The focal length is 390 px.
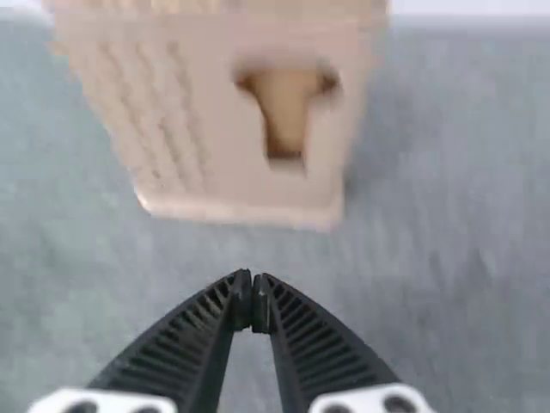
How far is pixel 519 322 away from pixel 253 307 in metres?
0.175

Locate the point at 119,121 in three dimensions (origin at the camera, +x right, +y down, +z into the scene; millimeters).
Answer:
(-87, -46, 208)

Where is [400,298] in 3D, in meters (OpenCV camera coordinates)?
(0.069, 0.054, 0.228)

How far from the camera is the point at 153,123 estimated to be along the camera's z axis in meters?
0.206

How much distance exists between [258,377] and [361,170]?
0.159 m

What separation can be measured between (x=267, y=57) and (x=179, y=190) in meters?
0.133

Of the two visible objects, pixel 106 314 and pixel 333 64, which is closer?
pixel 333 64

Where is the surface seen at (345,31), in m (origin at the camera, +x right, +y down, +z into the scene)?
(0.024, -0.068, 0.150)

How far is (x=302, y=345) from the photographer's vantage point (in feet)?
0.303

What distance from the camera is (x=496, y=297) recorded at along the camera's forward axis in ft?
0.744

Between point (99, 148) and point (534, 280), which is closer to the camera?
point (534, 280)

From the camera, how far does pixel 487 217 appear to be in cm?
25.8

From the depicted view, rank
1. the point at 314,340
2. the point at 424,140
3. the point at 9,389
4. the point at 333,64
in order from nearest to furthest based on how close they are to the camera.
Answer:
the point at 314,340 < the point at 333,64 < the point at 9,389 < the point at 424,140

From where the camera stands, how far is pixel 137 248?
251 millimetres

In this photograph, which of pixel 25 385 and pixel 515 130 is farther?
pixel 515 130

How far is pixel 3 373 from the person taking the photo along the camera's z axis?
0.683 ft

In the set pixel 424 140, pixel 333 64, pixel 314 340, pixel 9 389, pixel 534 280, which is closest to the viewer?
pixel 314 340

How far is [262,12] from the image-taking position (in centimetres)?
14.6

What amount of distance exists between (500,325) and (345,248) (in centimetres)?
9.6

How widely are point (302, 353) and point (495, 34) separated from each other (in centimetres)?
41.2

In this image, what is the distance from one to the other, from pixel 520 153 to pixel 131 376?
0.994ft

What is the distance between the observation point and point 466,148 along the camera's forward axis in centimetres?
29.4

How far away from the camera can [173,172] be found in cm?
25.1
